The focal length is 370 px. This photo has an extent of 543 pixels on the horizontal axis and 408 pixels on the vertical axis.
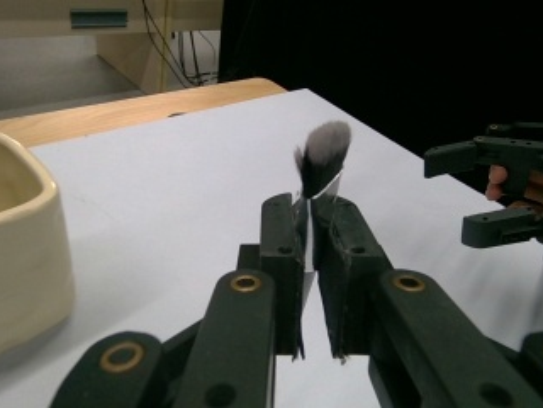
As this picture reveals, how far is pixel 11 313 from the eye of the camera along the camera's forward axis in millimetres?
200

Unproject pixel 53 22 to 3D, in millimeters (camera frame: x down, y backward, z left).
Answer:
(-614, -1234, 741)

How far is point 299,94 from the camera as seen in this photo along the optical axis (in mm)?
644

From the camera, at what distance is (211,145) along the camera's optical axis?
0.451 m

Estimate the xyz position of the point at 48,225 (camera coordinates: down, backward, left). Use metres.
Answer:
(0.011, -0.189, 0.116)

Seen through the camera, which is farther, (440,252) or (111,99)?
(111,99)

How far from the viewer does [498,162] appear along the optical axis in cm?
28.7

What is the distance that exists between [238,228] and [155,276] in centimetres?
9.3

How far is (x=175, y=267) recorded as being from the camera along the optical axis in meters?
0.302

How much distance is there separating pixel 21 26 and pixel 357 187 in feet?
4.230

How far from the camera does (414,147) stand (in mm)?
1166

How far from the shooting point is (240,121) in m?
0.514

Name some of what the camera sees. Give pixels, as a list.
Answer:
- brush [324,157]

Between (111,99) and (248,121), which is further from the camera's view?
(111,99)

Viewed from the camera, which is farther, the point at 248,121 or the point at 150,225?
the point at 248,121

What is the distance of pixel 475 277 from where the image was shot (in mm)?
382

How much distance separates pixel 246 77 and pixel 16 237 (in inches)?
58.76

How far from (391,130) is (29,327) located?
1.169 meters
